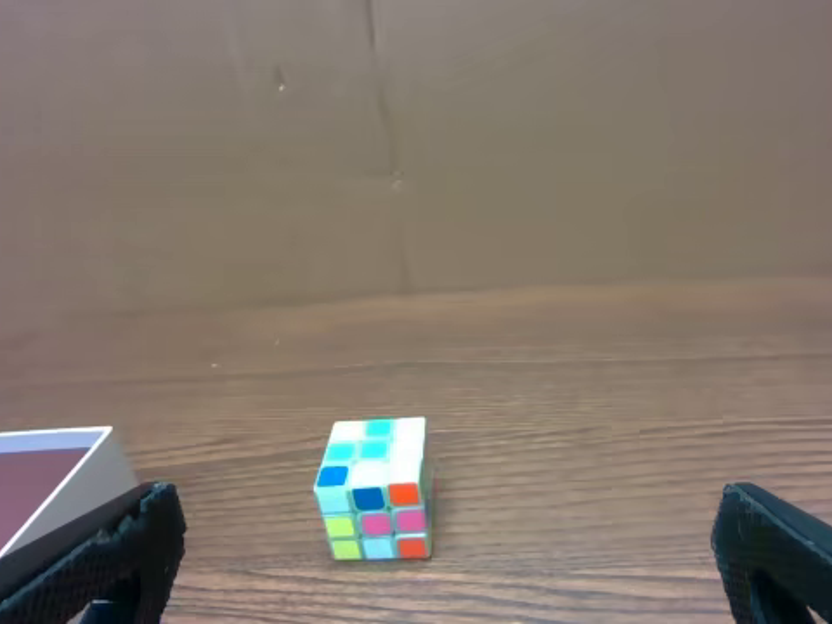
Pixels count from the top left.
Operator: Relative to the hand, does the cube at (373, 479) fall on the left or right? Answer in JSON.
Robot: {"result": "left"}
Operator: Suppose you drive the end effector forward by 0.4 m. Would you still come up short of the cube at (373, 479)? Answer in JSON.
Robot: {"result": false}
